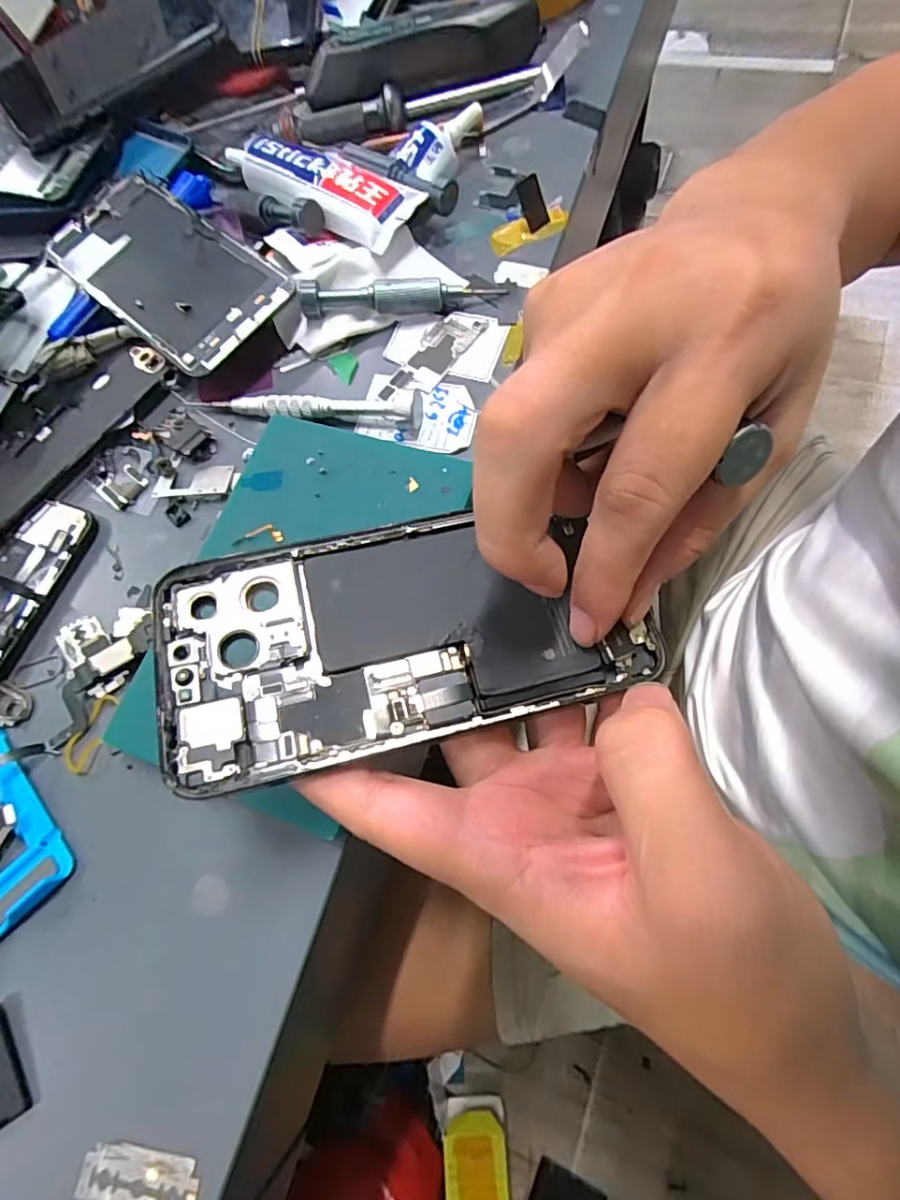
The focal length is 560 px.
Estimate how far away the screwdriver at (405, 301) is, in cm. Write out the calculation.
Opposite edges: (296, 298), (510, 294)
Real span across the line of sight ≈ 11.3 cm
Span in the image = √((510 - 296)² + (298 - 294)²) = 214 px
Distance from the camera = focal length · real span / span in the image = 560 · 11.3 / 214 = 29.6 cm
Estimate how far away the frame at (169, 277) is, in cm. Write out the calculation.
Opposite edges: (92, 206), (250, 337)
Real span across the line of sight ≈ 11.4 cm
Span in the image = √((250 - 92)² + (337 - 206)²) = 205 px
Distance from the camera = focal length · real span / span in the image = 560 · 11.4 / 205 = 31.1 cm
